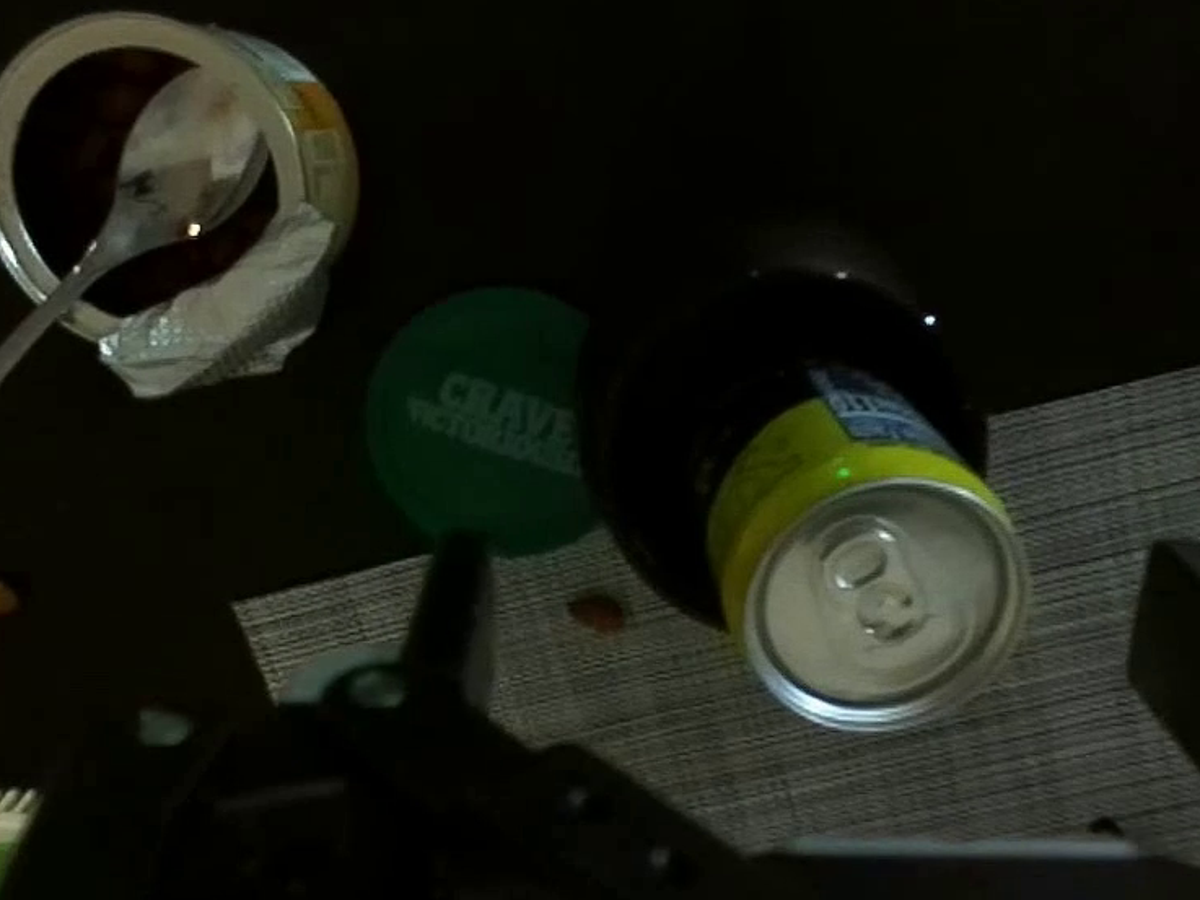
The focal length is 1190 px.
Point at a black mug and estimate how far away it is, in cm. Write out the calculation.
Location: (658, 425)
Edges: (592, 494), (923, 305)
Apparent span = sqrt((923 - 592)^2 + (494 - 305)^2) = 381 px
Real span ≈ 8.6 cm
Distance = focal length * real span / apparent span = 1190 * 8.6 / 381 = 26.9 cm
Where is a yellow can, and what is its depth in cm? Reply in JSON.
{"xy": [884, 602], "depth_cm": 23.0}
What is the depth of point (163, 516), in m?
0.40
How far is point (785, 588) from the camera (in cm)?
22.7
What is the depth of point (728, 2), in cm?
35.0
